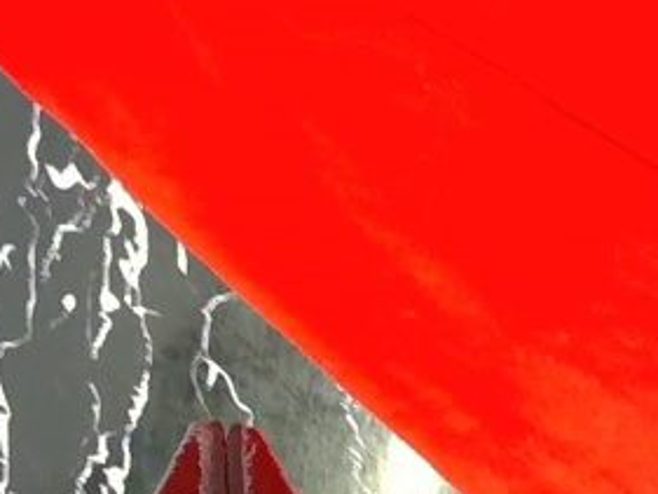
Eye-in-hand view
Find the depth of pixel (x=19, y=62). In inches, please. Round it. 13in
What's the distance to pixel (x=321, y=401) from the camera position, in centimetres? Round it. 30cm
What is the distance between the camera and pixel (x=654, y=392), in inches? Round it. 10in
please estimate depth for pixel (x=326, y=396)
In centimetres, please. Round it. 30cm
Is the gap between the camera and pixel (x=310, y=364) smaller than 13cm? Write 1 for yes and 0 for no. 0
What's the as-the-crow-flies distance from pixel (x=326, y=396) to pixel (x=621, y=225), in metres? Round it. 0.11m
